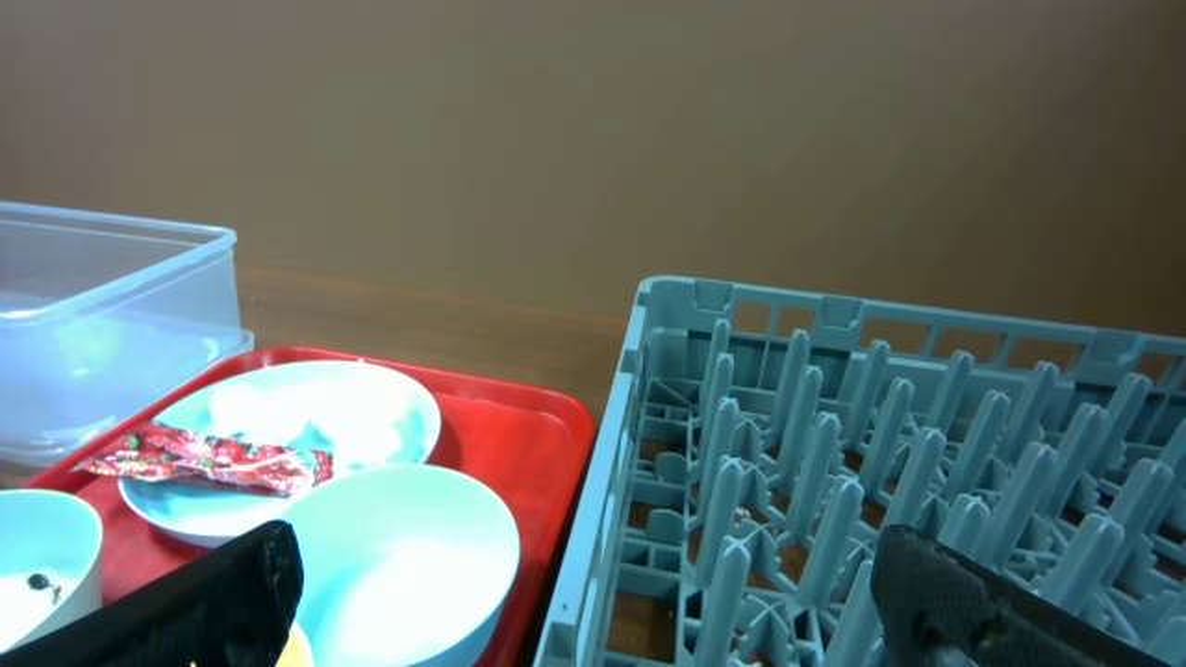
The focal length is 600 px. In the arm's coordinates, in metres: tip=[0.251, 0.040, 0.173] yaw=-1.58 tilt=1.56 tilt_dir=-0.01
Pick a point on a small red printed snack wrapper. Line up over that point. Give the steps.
Small red printed snack wrapper: pixel (158, 454)
Spot straight below the gripper: below the picture
Gap right in the picture: about -0.246 m
Gap up in the picture: about 0.215 m
Picture right, in the arm's axes = (cos(yaw), sin(yaw)) = (cos(-1.58), sin(-1.58)) = (-0.009, -1.000)
Picture up, in the arm's axes = (-sin(yaw), cos(yaw)) = (1.000, -0.009)
Move = gap right * picture right + gap up * picture up = -0.246 * (-0.009, -1.000) + 0.215 * (1.000, -0.009) = (0.217, 0.244) m
Goal = tip + move = (0.251, 0.040) + (0.217, 0.244) = (0.468, 0.284) m
Distance to move = sqrt(0.217^2 + 0.244^2) = 0.327 m
Lined up before the move (within 0.02 m)? 0.327 >= 0.02, so no
